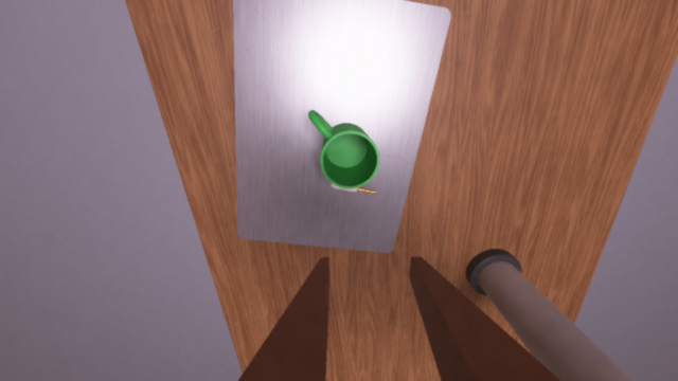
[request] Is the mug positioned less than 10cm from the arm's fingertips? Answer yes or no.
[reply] No
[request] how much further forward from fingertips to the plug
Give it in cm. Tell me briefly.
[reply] About 27.5cm along the axis.
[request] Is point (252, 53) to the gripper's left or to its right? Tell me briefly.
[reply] I'd say left.
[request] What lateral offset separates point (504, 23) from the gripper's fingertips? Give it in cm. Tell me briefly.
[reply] I'd say 19.7cm right.
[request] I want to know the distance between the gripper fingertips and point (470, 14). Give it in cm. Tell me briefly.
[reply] 36.3cm in a straight line.
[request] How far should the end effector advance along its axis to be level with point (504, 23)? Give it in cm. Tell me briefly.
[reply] Roughly 29.8cm.
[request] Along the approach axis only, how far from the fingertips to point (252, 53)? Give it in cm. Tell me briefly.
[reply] About 28.7cm, forward only.
